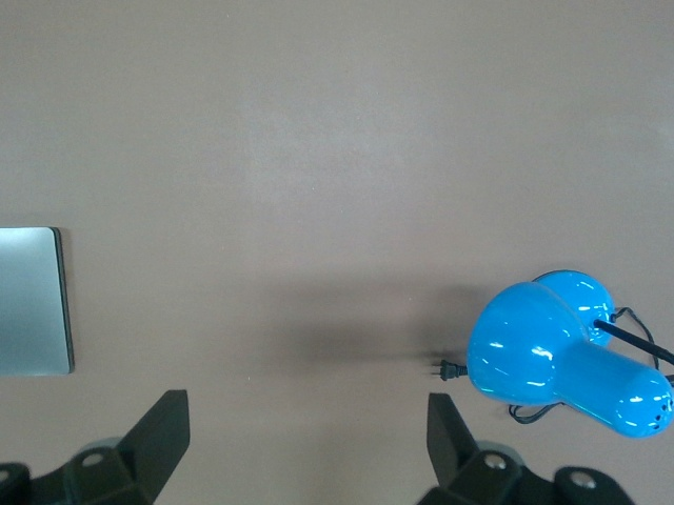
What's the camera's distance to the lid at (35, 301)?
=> It's roughly 0.564 m from the lens.
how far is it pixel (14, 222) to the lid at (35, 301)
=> ~0.113 m
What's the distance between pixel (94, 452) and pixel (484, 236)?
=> Estimated: 0.525 m.
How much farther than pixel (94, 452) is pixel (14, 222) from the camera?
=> by 0.451 m
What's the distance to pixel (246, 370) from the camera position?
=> 0.582 m from the camera.
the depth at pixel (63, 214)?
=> Close to 0.558 m.
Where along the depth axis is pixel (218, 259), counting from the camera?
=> Approximately 0.563 m.
